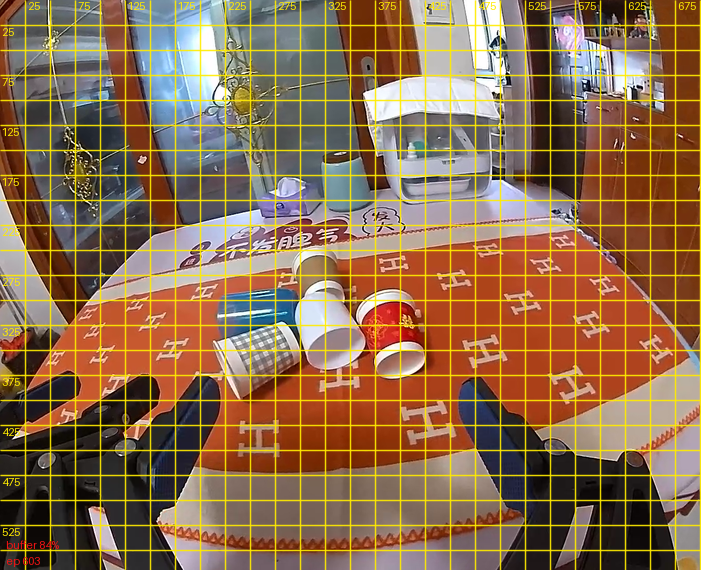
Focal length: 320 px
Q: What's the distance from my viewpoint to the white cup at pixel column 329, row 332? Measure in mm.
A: about 335 mm
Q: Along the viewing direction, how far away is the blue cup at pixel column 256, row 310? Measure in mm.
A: about 390 mm
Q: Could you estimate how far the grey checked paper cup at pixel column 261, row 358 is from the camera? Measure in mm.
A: about 325 mm
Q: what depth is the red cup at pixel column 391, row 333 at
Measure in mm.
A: about 322 mm
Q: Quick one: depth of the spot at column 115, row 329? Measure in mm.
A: about 493 mm
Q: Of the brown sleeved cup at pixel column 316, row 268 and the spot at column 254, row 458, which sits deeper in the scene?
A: the brown sleeved cup at pixel column 316, row 268
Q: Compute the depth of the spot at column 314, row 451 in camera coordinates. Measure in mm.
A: about 277 mm
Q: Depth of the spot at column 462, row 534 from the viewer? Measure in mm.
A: about 188 mm
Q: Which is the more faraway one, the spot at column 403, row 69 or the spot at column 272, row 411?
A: the spot at column 403, row 69
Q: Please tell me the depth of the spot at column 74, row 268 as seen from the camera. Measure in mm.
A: about 1037 mm
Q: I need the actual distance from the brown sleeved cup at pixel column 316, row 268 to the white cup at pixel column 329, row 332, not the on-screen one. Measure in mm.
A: about 131 mm
